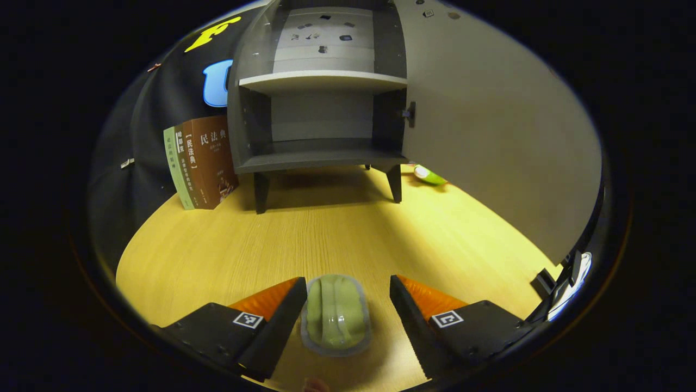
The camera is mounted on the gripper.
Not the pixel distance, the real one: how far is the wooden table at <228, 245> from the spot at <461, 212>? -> 55.3 centimeters
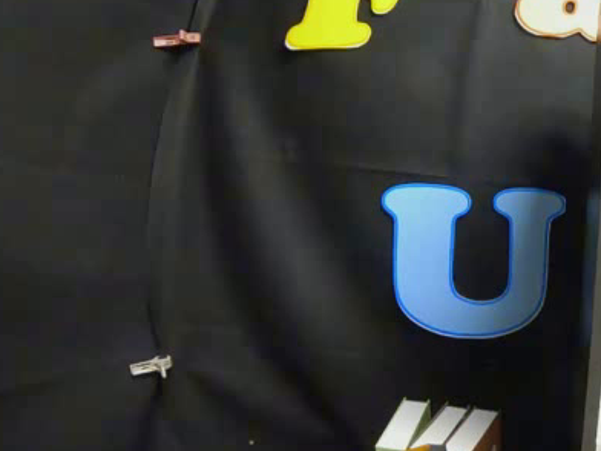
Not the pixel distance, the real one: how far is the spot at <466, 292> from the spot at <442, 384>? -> 21.4 centimeters
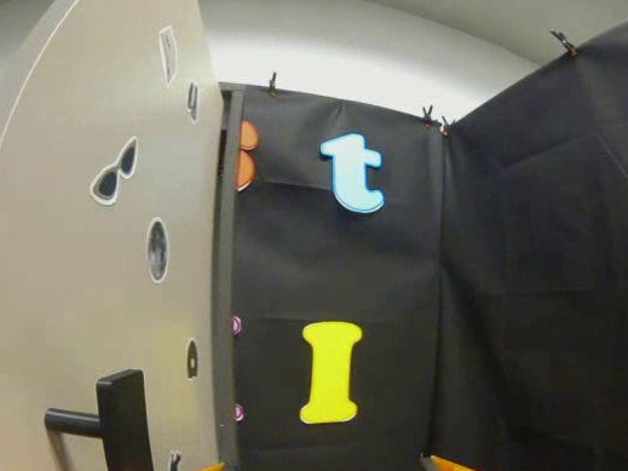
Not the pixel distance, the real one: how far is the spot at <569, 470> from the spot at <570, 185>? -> 72.8 centimeters
